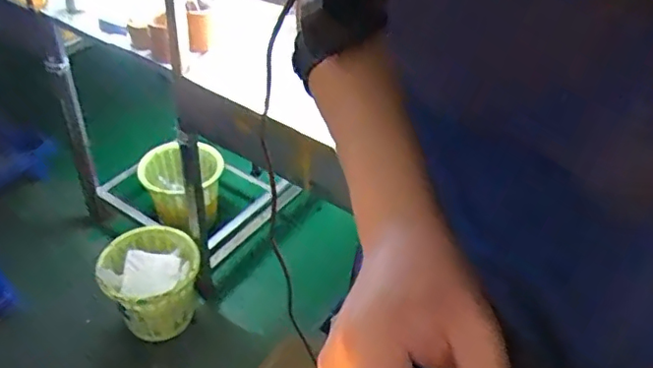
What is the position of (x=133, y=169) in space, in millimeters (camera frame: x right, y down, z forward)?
(-642, -47, 1956)

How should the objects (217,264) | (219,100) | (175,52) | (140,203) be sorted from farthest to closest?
(140,203)
(217,264)
(219,100)
(175,52)

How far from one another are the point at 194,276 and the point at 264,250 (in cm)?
30.2

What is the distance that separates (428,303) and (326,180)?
1007 millimetres

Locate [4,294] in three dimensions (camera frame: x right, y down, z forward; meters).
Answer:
(-0.896, 0.308, 1.637)

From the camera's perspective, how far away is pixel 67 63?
1637 millimetres

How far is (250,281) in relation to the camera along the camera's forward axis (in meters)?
1.766

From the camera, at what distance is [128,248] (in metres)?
1.578

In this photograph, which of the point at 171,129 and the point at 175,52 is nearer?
the point at 175,52

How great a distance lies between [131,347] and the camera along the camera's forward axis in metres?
1.908

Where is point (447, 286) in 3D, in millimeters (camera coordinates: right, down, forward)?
(50, 42, 242)

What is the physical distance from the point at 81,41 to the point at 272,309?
0.943 metres

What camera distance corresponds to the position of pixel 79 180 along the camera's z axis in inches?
80.32

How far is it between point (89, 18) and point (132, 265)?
0.654 m

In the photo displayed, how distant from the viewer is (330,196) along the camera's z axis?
1.241 meters

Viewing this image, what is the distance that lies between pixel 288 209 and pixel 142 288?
21.56 inches

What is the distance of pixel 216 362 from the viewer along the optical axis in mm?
1669

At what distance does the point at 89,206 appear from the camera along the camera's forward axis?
6.962ft

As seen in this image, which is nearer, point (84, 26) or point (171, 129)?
point (84, 26)

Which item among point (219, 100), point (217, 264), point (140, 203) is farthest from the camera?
point (140, 203)

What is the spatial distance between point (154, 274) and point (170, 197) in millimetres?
304

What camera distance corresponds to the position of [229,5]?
151.4 centimetres

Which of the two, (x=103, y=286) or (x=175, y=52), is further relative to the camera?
(x=103, y=286)
